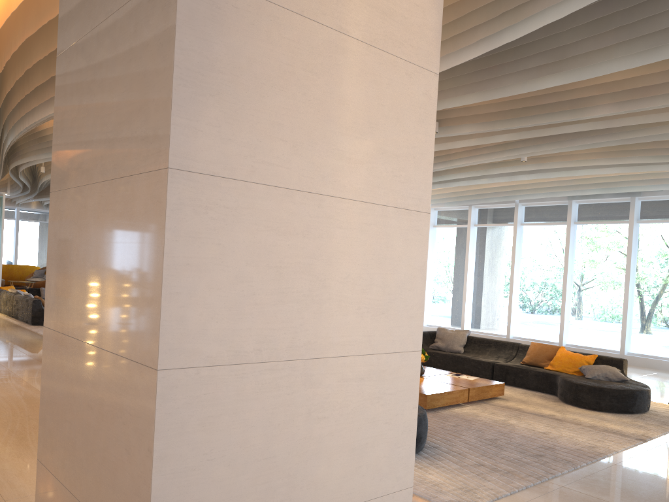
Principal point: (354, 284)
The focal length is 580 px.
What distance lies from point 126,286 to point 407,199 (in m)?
1.21

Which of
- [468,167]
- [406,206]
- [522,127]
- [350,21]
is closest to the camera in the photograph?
[350,21]

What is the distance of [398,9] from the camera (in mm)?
2417

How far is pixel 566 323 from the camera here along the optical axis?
13215 mm

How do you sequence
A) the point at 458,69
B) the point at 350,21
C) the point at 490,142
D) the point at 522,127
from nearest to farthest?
the point at 350,21 < the point at 458,69 < the point at 522,127 < the point at 490,142

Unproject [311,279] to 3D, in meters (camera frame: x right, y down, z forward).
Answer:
(-0.16, -0.02, 2.19)

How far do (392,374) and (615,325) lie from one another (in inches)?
449

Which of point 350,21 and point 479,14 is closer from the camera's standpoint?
point 350,21

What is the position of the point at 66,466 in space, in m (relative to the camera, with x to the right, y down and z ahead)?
(-1.20, 0.75, 2.41)

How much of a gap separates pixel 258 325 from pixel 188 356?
0.28 meters

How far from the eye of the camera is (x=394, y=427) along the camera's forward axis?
8.34 feet

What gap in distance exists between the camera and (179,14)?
1.78 meters

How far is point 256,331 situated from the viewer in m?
2.03

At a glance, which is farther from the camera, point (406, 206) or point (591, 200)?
point (591, 200)

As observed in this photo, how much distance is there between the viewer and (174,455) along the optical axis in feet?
6.07

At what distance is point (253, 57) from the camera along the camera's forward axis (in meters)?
1.96

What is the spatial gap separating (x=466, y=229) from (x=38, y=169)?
11.4 meters

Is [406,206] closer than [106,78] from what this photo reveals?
No

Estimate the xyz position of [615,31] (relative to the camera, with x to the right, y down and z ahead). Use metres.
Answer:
(2.22, -2.15, 4.94)

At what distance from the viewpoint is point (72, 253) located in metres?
2.43

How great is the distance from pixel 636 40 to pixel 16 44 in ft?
21.0

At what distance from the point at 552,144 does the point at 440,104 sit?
2.42m

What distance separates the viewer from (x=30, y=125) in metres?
9.26
